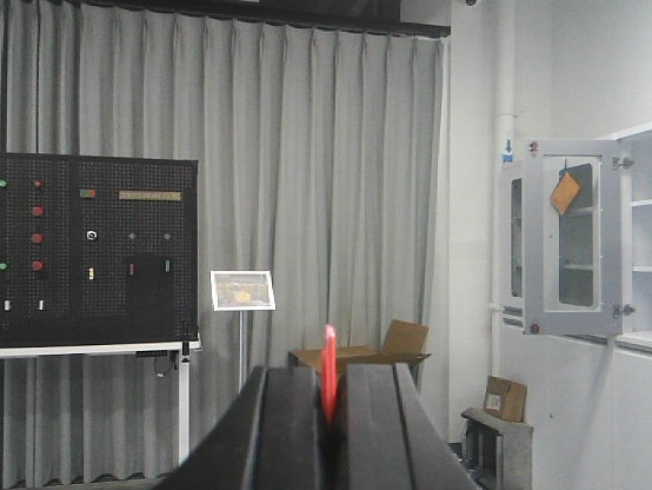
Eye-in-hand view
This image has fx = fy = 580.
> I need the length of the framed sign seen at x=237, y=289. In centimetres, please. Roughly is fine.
Around 28 centimetres, longest side.
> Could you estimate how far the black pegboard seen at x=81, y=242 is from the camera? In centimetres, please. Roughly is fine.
Roughly 234 centimetres from the viewpoint.
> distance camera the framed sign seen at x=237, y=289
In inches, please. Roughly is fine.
107 inches.
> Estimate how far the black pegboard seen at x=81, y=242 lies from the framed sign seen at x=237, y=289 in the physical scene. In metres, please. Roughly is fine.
Estimated: 0.70 metres.
